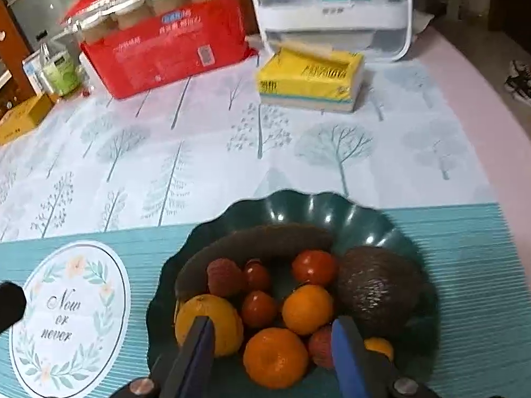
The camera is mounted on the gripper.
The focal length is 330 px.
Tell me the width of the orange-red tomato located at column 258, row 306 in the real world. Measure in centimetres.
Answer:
Looks like 2.7 centimetres.
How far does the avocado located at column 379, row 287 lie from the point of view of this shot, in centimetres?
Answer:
Looks like 21.4 centimetres.
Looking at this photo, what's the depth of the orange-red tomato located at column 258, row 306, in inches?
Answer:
It's about 9.6 inches away.
